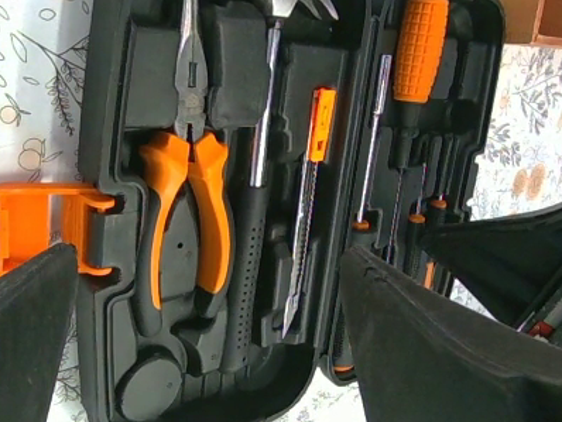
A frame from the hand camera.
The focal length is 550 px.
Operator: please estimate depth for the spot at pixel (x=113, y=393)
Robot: 9.6 in.
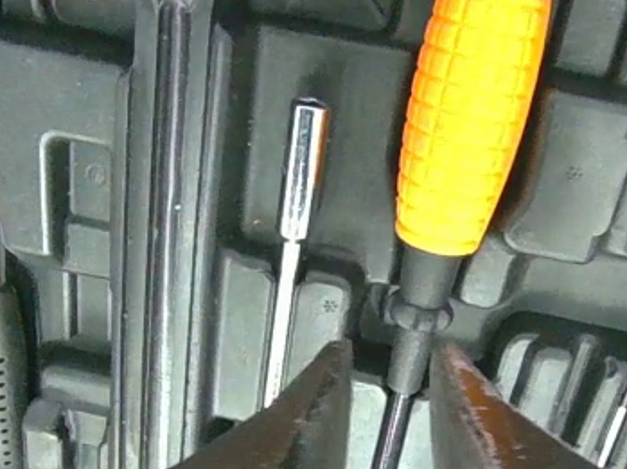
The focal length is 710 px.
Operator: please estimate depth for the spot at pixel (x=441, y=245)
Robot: 6.4 in.
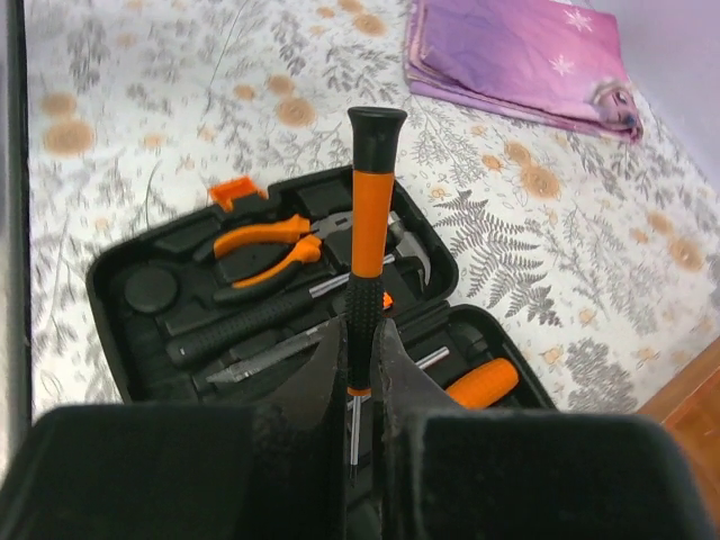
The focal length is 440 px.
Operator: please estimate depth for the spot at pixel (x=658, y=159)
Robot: 20.7 in.
